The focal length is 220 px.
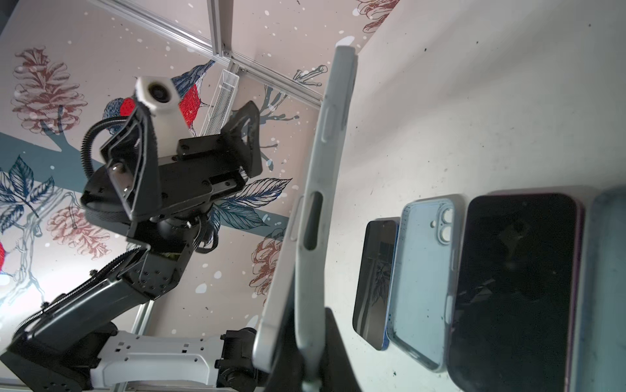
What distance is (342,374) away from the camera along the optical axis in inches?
2.38

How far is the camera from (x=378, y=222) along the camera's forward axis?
1.047ft

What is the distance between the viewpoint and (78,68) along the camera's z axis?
662 millimetres

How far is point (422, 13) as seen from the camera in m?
0.381

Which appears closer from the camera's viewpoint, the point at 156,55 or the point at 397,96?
the point at 397,96

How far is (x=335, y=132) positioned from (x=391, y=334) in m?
0.249

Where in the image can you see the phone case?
[330, 135]

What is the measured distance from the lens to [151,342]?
0.392 m

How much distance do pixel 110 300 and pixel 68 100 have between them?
2.279ft

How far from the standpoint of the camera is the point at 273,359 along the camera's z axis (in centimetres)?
6.7

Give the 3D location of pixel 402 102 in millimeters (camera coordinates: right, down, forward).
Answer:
(150, -140, 365)

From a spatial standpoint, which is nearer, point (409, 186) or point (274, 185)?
point (409, 186)

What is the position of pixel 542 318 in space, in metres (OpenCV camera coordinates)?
(0.146, 0.075, 0.139)

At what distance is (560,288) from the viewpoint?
135 mm

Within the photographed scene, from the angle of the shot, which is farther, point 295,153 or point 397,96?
point 295,153

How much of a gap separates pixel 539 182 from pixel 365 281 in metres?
0.215

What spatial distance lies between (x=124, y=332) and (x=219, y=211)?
405mm

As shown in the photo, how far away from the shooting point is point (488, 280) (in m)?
0.173
